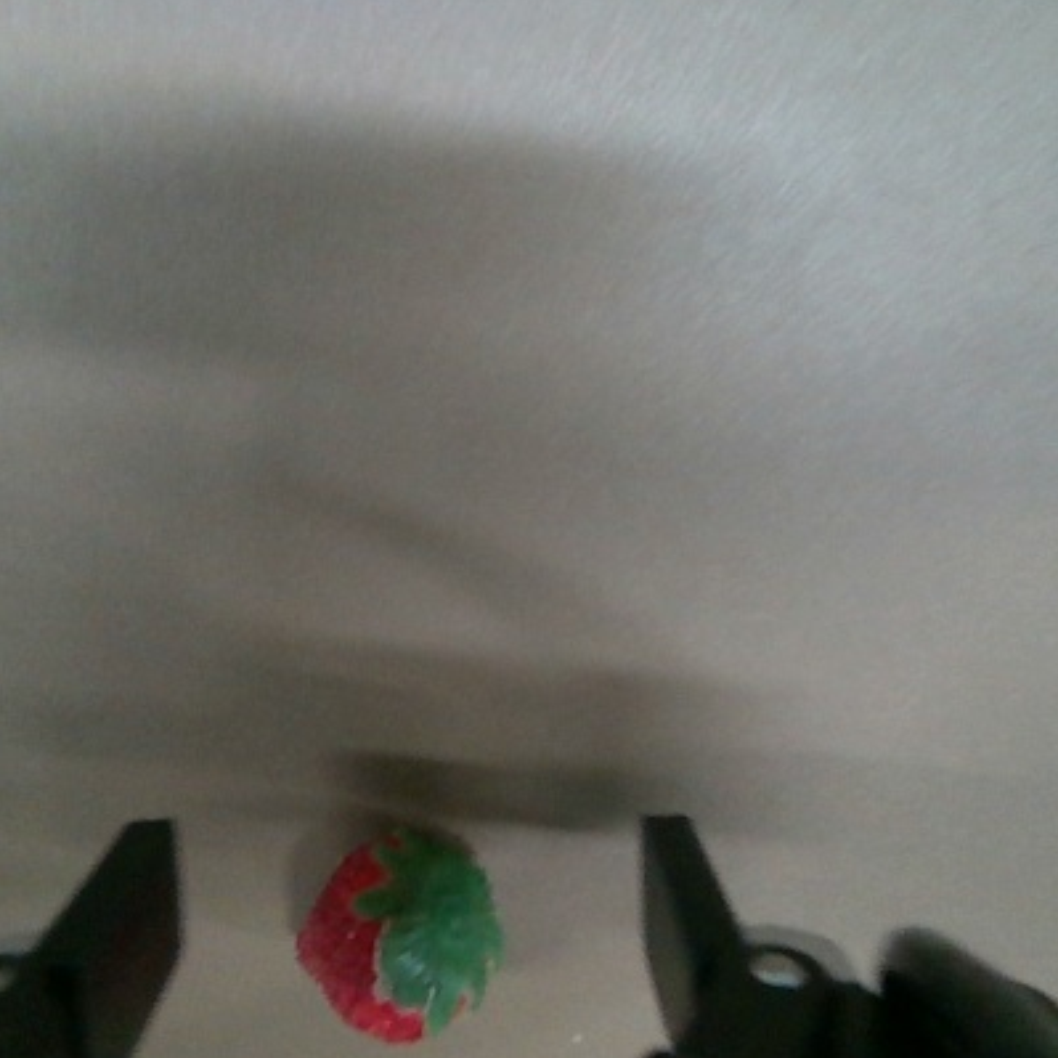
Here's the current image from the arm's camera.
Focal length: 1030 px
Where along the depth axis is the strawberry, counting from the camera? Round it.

Its depth is about 16 centimeters.

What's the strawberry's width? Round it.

Maybe 3 centimeters.

